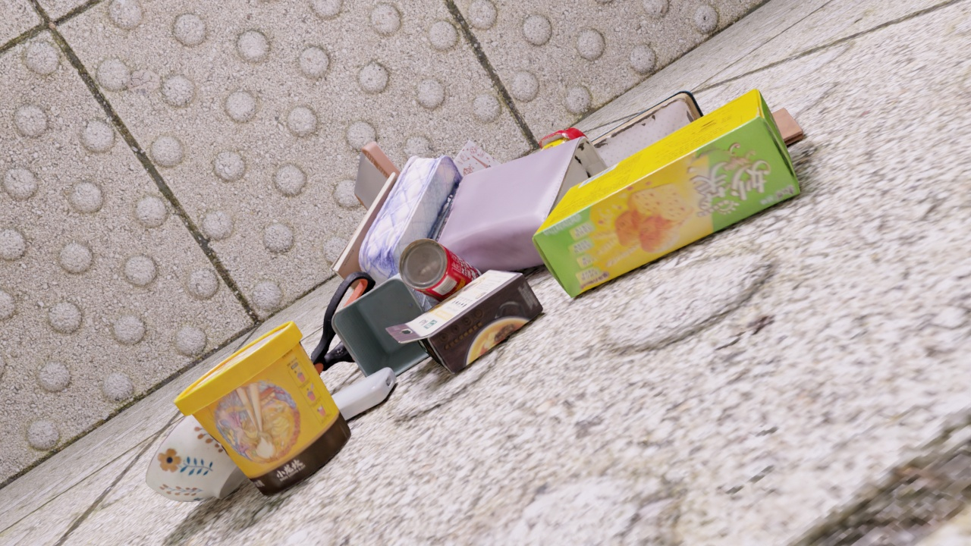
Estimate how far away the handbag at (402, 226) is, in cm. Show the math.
Edges: (448, 156), (376, 285)
True span ≈ 19.2 cm
Span in the image = √((448 − 376)² + (285 − 156)²) = 148 px
Focal length ≈ 700 px
Distance = focal length × true span / span in the image = 700 × 19.2 / 148 = 90.8 cm
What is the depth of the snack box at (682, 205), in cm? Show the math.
Edges: (541, 259), (782, 138)
True span ≈ 24.1 cm
Span in the image = √((782 − 541)² + (259 − 138)²) = 270 px
Distance = focal length × true span / span in the image = 700 × 24.1 / 270 = 62.5 cm
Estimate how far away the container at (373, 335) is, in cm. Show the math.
Edges: (363, 294), (411, 367)
True span ≈ 9.7 cm
Span in the image = √((411 − 363)² + (367 − 294)²) = 87 px
Distance = focal length × true span / span in the image = 700 × 9.7 / 87 = 78.0 cm
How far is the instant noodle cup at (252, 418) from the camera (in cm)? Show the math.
Edges: (181, 413), (301, 331)
True span ≈ 12.8 cm
Span in the image = √((301 − 181)² + (413 − 331)²) = 145 px
Distance = focal length × true span / span in the image = 700 × 12.8 / 145 = 61.8 cm
